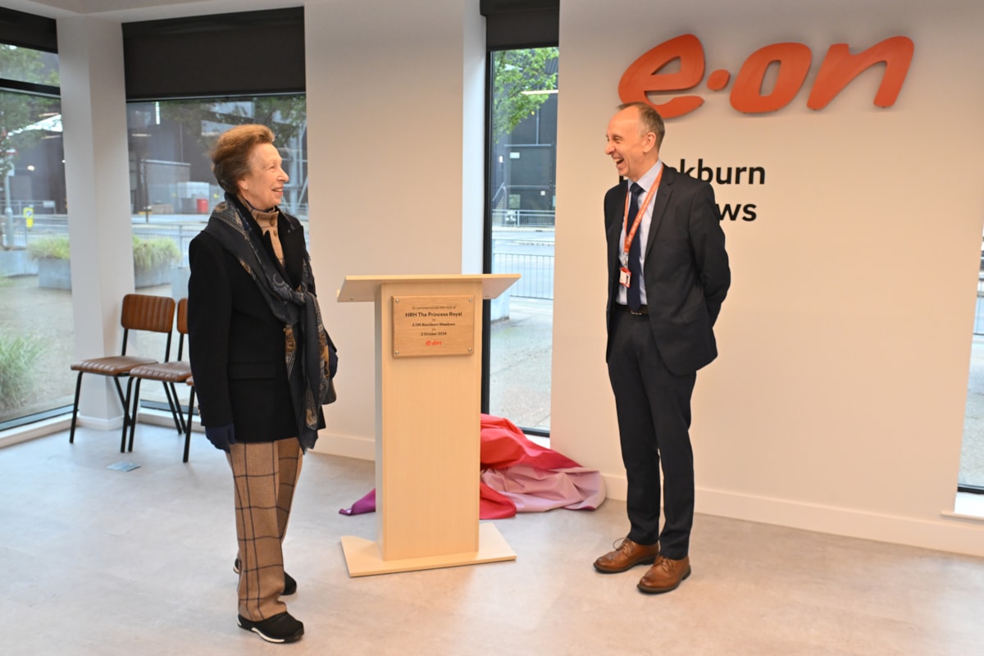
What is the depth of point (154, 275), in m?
6.203
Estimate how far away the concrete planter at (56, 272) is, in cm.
596.5
